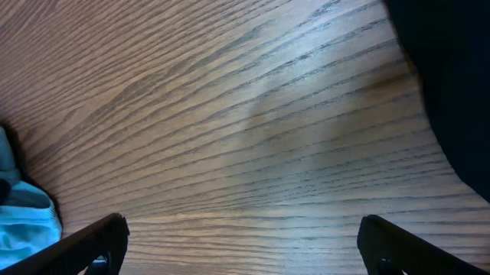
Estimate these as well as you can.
**Question:** Sideways distance, fingertips to the dark garment at x=441, y=26? Report lengths in centimeters.
**Answer:** 8.9 centimeters right.

**Question:** How much does the wrist need to advance for the fingertips to be even with the dark garment at x=441, y=26? Report lengths in centimeters.
**Answer:** 5.0 centimeters.

**Question:** In camera terms, does the TCP go up or down to point at the dark garment at x=441, y=26?
**Answer:** Up.

